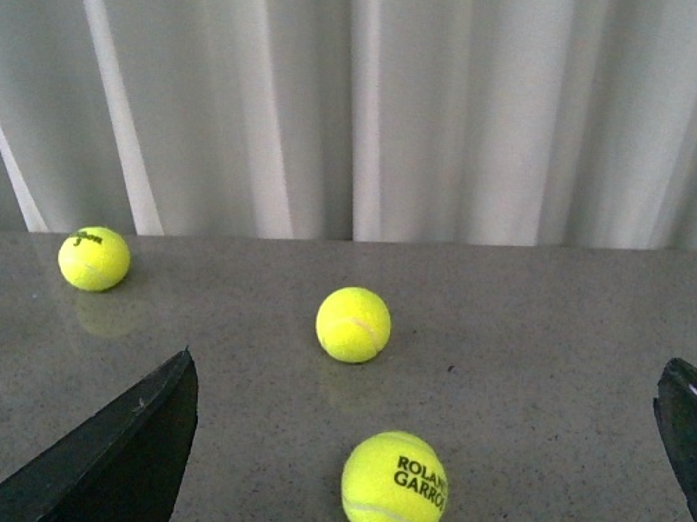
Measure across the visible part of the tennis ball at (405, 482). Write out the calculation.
Physical size ≈ 6.5 cm
Opposite edges: (345, 513), (441, 465)
Size in pixels = √((441 - 345)² + (513 - 465)²) = 107 px
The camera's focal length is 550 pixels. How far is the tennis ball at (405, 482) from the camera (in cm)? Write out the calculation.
Depth = focal length × physical size / size in pixels = 550 × 6.5 / 107 = 33.4 cm
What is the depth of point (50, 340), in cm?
53.0
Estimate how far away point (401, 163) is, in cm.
65.6
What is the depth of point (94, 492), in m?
0.069
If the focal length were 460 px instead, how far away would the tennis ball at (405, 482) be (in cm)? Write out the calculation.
Depth = focal length × physical size / size in pixels = 460 × 6.5 / 107 = 27.9 cm
